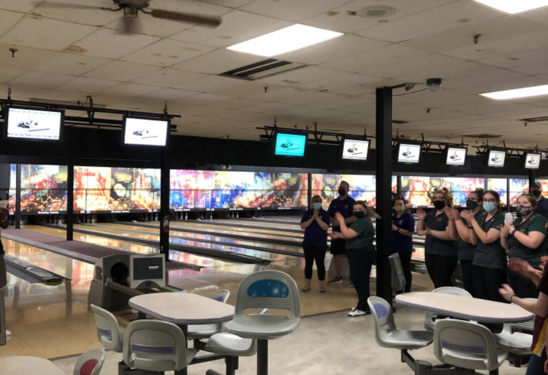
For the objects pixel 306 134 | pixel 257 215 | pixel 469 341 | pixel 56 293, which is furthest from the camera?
pixel 257 215

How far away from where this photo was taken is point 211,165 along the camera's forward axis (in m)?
18.9

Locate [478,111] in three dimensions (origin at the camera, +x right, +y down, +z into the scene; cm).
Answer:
(299, -110, 820)

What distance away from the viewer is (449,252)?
18.5ft

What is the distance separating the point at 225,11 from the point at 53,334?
339 cm

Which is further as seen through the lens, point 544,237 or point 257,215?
point 257,215

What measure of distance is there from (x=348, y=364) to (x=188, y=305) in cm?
141

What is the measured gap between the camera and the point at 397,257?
4.99 metres

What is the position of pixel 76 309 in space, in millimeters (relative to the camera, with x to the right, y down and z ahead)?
(-2214, 1373, 6306)

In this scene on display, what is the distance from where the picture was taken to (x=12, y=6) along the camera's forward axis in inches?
143

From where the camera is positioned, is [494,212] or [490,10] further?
[494,212]

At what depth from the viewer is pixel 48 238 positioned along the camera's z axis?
15122mm

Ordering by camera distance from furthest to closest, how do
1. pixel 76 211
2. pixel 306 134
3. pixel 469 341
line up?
pixel 76 211 > pixel 306 134 > pixel 469 341

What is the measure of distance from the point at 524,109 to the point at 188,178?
55.3ft

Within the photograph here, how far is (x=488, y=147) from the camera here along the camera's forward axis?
1151 centimetres

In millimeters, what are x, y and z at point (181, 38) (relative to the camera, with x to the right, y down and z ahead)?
(-719, -1157, 4388)

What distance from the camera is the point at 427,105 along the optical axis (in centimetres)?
764

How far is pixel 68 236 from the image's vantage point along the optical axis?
14.4 m

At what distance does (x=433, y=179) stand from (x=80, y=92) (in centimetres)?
2134

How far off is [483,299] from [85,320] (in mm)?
3893

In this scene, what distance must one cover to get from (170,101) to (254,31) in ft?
11.3

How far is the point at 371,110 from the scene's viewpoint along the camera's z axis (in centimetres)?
816

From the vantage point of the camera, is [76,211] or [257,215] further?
[257,215]
